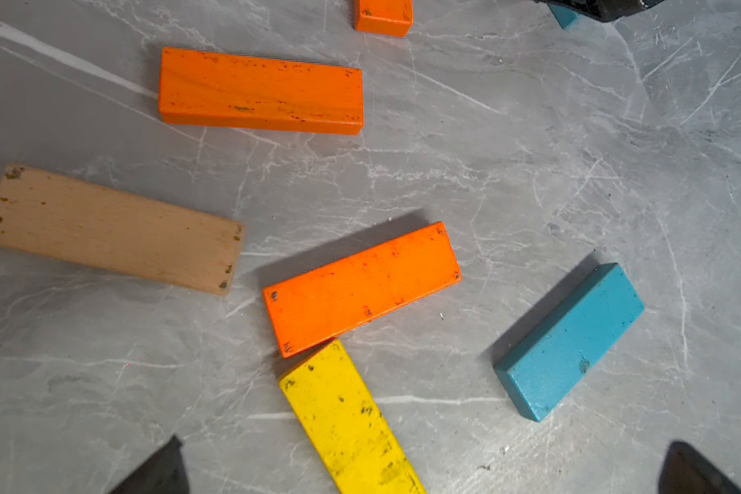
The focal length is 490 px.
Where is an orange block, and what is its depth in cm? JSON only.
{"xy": [219, 90], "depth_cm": 21.7}
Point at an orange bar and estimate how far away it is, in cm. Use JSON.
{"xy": [358, 288], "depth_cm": 22.0}
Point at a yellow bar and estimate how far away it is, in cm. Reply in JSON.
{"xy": [324, 388], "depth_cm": 20.6}
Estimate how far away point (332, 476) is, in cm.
20.1
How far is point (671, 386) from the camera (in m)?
0.286
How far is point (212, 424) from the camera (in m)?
0.202
